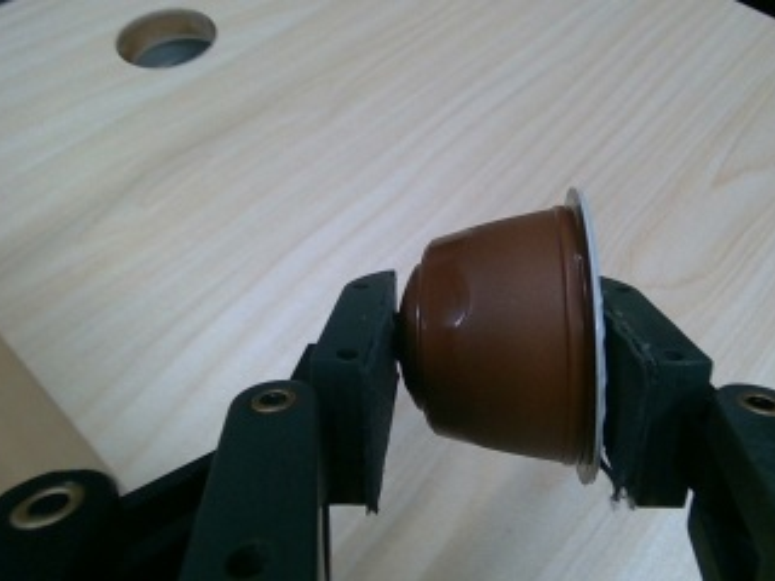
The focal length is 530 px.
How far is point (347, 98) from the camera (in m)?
0.253
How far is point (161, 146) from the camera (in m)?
0.232
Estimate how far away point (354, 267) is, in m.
0.204
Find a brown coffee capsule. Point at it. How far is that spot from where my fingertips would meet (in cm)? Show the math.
Where the fingertips would meet: at (488, 325), depth: about 11.4 cm
Brown coffee capsule: at (500, 347), depth: about 8.3 cm
Ahead = object depth - fingertip depth = 8.3 - 11.4 = -3.1 cm
Right of the fingertips: about -0.1 cm
Down from the fingertips: about 0.1 cm
Total distance = sqrt(ahead^2 + right^2 + down^2) = sqrt((-3.1)^2 + (-0.1)^2 + 0.1^2) = 3.1 cm
